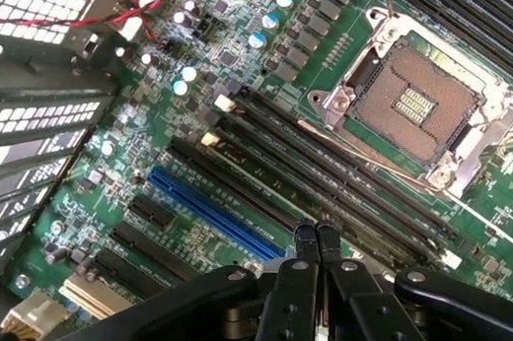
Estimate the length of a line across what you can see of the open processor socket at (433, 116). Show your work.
True span ≈ 8.4 cm
Edge pixels: (354, 61), (483, 151)
Apparent span = √((483 − 354)² + (151 − 61)²) = 157 px
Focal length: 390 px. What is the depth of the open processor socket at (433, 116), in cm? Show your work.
Distance from the camera = focal length × true span / apparent span = 390 × 8.4 / 157 = 20.9 cm
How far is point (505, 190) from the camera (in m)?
0.220
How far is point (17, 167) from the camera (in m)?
0.179
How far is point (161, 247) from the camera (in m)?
0.229
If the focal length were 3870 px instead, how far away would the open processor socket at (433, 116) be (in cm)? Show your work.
Distance from the camera = focal length × true span / apparent span = 3870 × 8.4 / 157 = 207.1 cm
